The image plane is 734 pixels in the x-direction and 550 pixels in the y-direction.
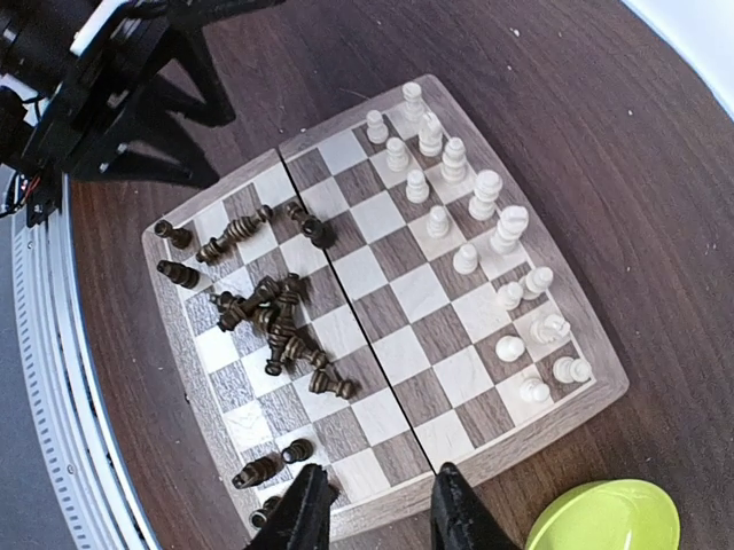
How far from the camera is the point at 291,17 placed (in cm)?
37.5

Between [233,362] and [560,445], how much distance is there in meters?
0.240

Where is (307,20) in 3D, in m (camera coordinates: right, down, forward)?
(-0.073, -0.282, 0.370)

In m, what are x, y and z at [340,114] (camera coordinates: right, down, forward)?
(-0.026, -0.127, 0.296)

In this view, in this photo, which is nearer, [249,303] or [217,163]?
[249,303]

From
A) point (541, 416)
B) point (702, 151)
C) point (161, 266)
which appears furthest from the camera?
point (702, 151)

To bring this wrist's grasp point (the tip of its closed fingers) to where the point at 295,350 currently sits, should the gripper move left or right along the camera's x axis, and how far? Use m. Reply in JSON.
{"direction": "left", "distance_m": 0.051}

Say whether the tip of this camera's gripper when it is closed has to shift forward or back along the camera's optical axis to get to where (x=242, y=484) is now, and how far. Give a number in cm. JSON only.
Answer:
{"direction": "forward", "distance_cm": 11.1}

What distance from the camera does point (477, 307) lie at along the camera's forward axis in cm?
24.5

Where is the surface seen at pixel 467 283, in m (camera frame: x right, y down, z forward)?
(0.061, 0.008, 0.249)

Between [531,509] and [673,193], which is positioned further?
[673,193]

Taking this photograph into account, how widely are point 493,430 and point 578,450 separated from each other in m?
0.077

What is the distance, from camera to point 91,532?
0.859 feet

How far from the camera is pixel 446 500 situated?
2.92 inches

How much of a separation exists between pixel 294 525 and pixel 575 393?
217 mm

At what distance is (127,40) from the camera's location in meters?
0.125

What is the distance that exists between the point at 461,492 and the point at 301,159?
0.266 meters

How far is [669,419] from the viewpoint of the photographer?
22.4 centimetres

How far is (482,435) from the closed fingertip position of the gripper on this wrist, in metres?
0.156

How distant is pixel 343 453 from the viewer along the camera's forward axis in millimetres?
234

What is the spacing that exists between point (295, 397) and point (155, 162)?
0.170m

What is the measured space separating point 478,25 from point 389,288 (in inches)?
11.41

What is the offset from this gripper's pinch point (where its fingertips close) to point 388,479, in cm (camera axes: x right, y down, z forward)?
(0.8, 7.8, 13.4)

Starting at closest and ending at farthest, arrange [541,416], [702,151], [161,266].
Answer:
1. [541,416]
2. [161,266]
3. [702,151]

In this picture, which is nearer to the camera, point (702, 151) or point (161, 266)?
point (161, 266)

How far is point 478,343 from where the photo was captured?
239 millimetres

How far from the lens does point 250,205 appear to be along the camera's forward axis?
0.288 meters
